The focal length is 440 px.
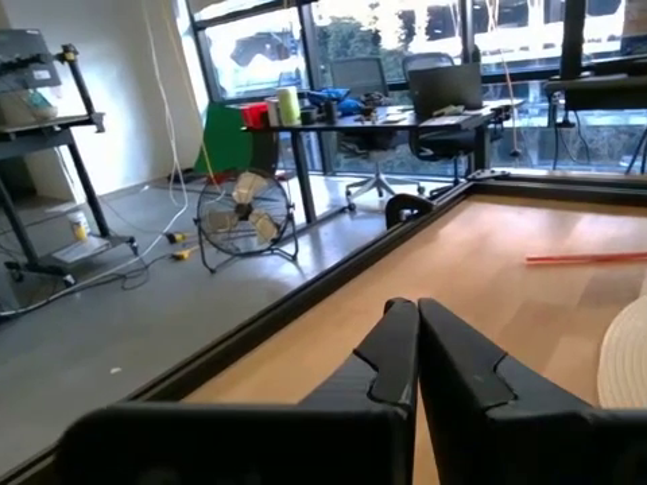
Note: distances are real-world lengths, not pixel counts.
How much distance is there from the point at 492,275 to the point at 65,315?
102.52 inches

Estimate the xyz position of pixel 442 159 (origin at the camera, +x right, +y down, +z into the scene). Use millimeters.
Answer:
(711, -493, 2545)

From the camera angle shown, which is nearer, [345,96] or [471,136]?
[471,136]

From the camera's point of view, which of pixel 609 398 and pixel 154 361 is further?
pixel 154 361

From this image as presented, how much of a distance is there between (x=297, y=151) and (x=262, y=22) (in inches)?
73.35

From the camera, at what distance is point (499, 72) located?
2.96 metres

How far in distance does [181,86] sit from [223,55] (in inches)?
22.65

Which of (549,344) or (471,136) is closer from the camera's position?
(549,344)

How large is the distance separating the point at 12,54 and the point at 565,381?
3.24 metres

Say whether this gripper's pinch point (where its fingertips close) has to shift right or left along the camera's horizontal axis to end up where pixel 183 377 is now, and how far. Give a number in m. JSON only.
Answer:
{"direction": "left", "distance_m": 0.141}

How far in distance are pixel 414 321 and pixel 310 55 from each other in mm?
4194

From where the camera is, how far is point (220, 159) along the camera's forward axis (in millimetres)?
3520

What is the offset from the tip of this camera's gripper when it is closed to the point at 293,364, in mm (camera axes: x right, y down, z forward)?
(-48, 91, 292)

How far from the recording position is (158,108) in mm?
4764

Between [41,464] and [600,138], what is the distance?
3178 millimetres

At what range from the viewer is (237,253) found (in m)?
2.74

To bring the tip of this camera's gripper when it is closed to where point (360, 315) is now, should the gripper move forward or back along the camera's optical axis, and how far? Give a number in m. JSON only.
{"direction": "forward", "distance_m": 0.351}

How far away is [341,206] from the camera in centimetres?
347.0

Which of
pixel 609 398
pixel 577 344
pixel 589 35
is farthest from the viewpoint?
pixel 589 35

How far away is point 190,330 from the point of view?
2.12 metres

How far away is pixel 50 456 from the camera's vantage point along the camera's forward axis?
0.32m

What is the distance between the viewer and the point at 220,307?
2.29 m

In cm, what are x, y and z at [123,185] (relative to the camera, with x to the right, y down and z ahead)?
(-202.1, -58.1, 467.2)

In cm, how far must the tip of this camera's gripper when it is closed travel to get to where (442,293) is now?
38.1

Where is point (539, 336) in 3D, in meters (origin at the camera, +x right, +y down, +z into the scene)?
(0.192, 0.083, 0.368)

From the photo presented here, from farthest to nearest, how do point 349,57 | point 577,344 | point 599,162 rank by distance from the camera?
1. point 349,57
2. point 599,162
3. point 577,344

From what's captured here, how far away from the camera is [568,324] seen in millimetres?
376
